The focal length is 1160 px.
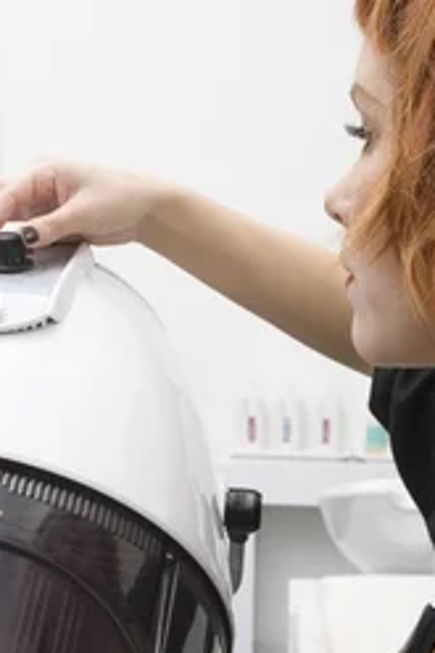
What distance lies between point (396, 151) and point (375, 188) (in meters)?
0.03

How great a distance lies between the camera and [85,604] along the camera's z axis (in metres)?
0.59

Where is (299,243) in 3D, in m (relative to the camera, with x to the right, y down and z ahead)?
(0.08, -0.08, 1.20)

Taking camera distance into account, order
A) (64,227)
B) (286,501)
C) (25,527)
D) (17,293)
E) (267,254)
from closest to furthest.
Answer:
(25,527), (17,293), (64,227), (267,254), (286,501)

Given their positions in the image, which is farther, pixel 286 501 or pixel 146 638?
pixel 286 501

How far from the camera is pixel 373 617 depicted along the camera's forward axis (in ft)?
7.62

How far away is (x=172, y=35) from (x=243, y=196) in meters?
0.54

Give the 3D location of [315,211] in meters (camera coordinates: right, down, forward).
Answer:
(0.31, -0.36, 3.84)

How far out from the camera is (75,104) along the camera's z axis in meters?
3.84

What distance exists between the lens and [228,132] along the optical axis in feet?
12.5

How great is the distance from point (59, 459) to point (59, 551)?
59mm

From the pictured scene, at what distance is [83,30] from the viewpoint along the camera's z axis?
3822mm

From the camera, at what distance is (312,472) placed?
362 centimetres

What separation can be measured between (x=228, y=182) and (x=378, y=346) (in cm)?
309

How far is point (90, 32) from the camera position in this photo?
3.82 metres

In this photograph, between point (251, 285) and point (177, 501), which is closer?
point (177, 501)

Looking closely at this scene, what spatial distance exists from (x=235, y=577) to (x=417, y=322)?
0.25 meters

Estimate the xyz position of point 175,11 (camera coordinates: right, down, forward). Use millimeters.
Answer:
(-136, -971, 3797)

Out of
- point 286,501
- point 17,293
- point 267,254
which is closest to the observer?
point 17,293

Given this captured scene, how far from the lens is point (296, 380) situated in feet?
12.7

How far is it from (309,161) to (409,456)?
9.17 feet

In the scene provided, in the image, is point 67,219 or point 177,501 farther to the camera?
point 67,219

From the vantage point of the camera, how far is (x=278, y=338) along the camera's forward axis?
3841 mm
